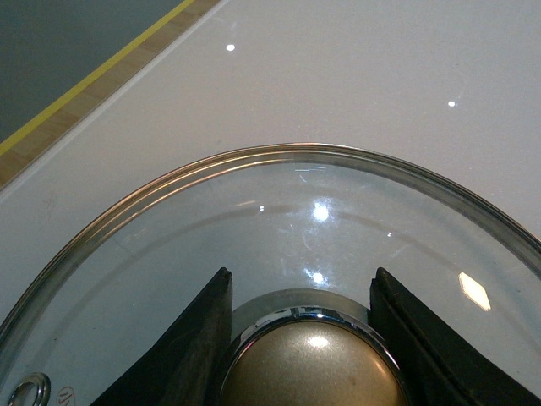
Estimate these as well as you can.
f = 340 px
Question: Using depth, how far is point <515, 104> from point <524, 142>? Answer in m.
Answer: It's about 0.039 m.

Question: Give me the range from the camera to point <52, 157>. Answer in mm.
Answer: It's 212 mm away.

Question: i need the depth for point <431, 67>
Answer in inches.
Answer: Somewhere near 10.1 in.

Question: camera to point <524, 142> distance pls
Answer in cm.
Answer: Close to 20.6 cm.

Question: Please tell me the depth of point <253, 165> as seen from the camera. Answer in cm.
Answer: About 18.2 cm from the camera.

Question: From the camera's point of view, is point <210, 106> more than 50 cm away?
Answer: no

